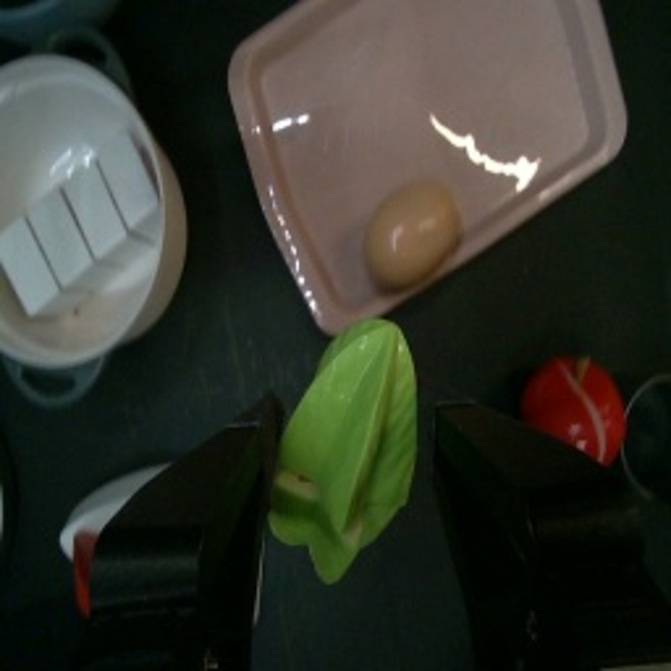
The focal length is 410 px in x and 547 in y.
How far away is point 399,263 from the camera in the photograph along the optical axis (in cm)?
25.0

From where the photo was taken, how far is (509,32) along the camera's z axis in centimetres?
28.2

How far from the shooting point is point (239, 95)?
28.0 cm

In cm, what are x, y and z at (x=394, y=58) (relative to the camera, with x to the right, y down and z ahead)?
(4.0, -14.6, 28.4)

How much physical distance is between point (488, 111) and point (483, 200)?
4.7 centimetres

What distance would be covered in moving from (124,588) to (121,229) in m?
0.220

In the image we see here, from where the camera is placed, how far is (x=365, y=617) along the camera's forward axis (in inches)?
11.53

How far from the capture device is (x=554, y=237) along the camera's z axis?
290 mm

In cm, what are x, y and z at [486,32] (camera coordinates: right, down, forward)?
(10.4, -15.9, 28.2)

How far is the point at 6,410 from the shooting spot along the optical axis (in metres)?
0.289

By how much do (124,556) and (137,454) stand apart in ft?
0.806

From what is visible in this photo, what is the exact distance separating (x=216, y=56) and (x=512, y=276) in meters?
0.238

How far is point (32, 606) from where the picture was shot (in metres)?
0.295

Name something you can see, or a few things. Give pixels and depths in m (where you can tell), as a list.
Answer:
- plate (522, 106): 0.285 m
- starfruit (349, 452)

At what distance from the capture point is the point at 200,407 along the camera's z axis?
290mm
